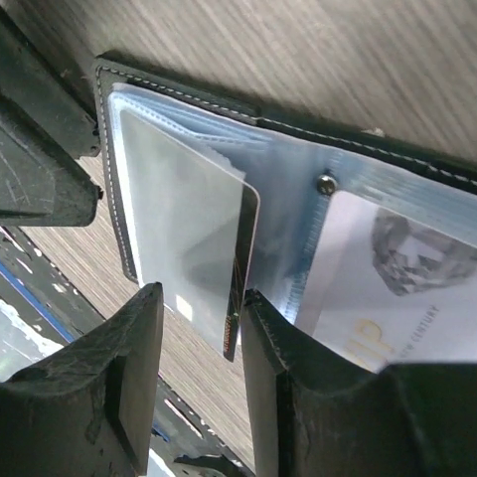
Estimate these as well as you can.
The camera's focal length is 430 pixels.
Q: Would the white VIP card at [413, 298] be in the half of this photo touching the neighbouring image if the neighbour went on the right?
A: yes
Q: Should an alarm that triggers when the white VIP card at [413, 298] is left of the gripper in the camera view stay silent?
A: yes
